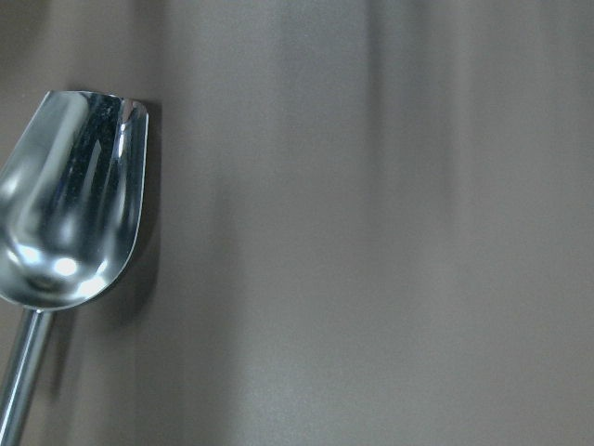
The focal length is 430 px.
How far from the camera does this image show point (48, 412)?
11.65 inches

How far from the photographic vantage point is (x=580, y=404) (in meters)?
0.297

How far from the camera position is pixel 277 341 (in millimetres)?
296

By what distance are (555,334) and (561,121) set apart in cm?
14.8

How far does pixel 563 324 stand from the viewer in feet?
0.973

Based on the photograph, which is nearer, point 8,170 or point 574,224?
point 8,170

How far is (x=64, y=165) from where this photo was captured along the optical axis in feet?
0.866

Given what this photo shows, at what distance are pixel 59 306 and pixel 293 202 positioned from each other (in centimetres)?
15.8

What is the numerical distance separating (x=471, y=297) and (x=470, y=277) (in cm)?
1.4

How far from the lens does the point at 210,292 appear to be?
296mm

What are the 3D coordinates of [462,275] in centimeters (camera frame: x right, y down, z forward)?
(11.4, 3.7, 29.6)

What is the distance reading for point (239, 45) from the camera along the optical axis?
297 millimetres

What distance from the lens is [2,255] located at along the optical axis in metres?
0.249

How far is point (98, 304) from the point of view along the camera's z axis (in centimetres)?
29.6

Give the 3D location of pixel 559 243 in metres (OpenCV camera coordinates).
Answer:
(0.181, 0.015, 0.297)

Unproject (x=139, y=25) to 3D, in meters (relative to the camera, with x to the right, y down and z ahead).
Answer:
(-0.110, -0.136, 0.297)

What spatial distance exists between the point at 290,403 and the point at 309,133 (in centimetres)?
18.7

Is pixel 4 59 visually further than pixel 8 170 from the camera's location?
Yes

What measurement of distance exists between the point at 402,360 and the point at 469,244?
3.64 inches

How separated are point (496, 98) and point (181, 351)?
27.9 centimetres

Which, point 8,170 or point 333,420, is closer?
point 8,170
